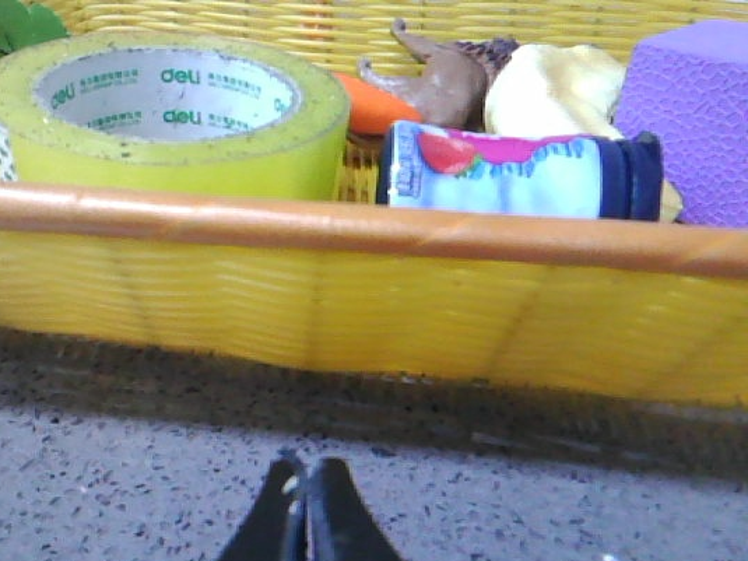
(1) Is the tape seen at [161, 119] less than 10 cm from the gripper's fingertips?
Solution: No.
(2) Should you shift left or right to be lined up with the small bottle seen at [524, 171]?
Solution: Right.
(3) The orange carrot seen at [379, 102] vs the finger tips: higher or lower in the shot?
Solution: Higher.
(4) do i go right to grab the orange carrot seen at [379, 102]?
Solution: Yes.
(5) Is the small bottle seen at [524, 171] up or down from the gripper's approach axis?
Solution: Up.
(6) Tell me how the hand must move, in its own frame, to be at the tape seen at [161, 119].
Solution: Left 5.2 cm, up 5.1 cm, forward 16.9 cm.
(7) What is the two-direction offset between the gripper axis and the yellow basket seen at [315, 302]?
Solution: Right 0.2 cm, up 2.2 cm.
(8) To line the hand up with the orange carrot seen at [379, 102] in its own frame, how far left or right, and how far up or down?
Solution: Right 3.3 cm, up 5.6 cm.
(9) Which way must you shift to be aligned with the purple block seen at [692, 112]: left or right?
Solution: Right.
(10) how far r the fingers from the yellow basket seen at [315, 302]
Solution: Approx. 4.9 cm.
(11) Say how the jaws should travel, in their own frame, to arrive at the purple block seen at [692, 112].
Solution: Right 13.9 cm, up 5.4 cm, forward 15.5 cm.
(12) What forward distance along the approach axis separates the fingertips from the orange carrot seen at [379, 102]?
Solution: Approx. 19.8 cm.
